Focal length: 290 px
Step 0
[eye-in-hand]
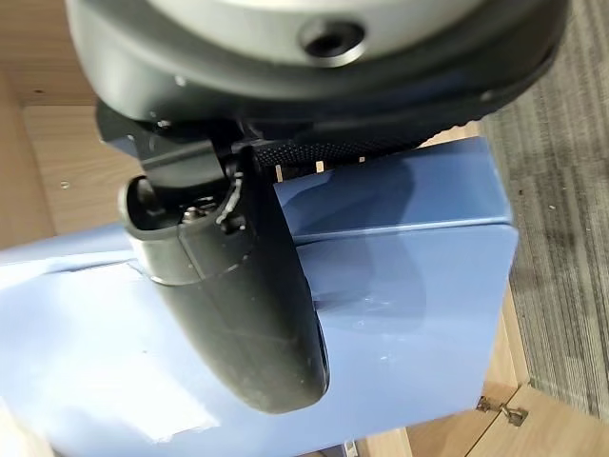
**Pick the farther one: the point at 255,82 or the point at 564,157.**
the point at 564,157

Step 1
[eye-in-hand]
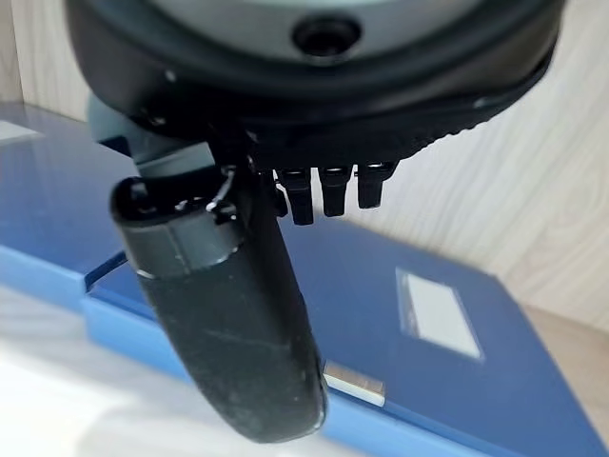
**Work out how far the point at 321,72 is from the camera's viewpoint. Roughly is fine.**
5 cm

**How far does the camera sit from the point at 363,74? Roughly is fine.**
5 cm

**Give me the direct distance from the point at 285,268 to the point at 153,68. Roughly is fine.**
5 cm

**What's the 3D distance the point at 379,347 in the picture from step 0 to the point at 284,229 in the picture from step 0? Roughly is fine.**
10 cm

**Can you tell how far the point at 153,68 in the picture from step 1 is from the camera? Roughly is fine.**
4 cm

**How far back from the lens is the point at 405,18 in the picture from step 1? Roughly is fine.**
4 cm

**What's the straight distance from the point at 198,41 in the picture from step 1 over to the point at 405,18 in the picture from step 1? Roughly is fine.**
3 cm

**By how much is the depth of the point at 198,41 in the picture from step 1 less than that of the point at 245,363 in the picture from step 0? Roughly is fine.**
3 cm

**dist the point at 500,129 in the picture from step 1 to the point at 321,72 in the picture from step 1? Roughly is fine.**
41 cm

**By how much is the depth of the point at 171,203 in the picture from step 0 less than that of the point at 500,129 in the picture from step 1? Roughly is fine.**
30 cm

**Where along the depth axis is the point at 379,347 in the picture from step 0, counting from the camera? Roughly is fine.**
14 cm

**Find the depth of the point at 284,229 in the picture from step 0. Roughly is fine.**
7 cm

